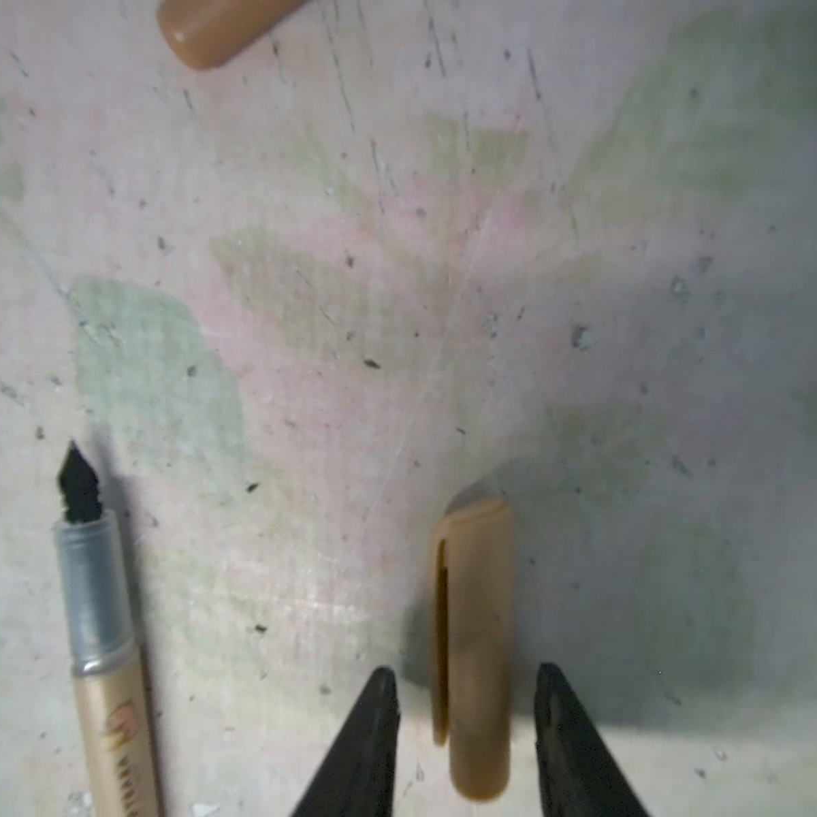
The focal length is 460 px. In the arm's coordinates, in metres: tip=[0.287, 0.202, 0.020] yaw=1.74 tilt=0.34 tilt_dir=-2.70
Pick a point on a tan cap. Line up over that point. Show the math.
Tan cap: at (476, 621)
Going straight down, the gripper lands at: (455, 691)
Error right in the picture ≈ 0.004 m
Error up in the picture ≈ 0.016 m
Picture right, in the arm's axes = (cos(yaw), sin(yaw)) = (cos(1.74), sin(1.74)) = (-0.168, 0.986)
Picture up, in the arm's axes = (-sin(yaw), cos(yaw)) = (-0.986, -0.168)
Move = error right * picture right + error up * picture up = 0.004 * (-0.168, 0.986) + 0.016 * (-0.986, -0.168) = (-0.016, 0.001) m
Goal = tip + move = (0.287, 0.202) + (-0.016, 0.001) = (0.271, 0.203) m
Length of the move = sqrt((-0.016)^2 + 0.001^2) = 0.016 m
Lined up before moving (within 0.02 m)? 0.016 < 0.02, so yes
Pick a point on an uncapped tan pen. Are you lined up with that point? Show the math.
Uncapped tan pen: at (99, 621)
Going straight down, the gripper lands at: (455, 691)
Error right in the picture ≈ -0.076 m
Error up in the picture ≈ 0.012 m
Picture right, in the arm's axes = (cos(yaw), sin(yaw)) = (cos(1.74), sin(1.74)) = (-0.168, 0.986)
Picture up, in the arm's axes = (-sin(yaw), cos(yaw)) = (-0.986, -0.168)
Move = error right * picture right + error up * picture up = -0.076 * (-0.168, 0.986) + 0.012 * (-0.986, -0.168) = (0.001, -0.077) m
Goal = tip + move = (0.287, 0.202) + (0.001, -0.077) = (0.288, 0.125) m
Length of the move = sqrt(0.001^2 + (-0.077)^2) = 0.077 m
Lined up (within 0.02 m)? 0.077 >= 0.02, so no
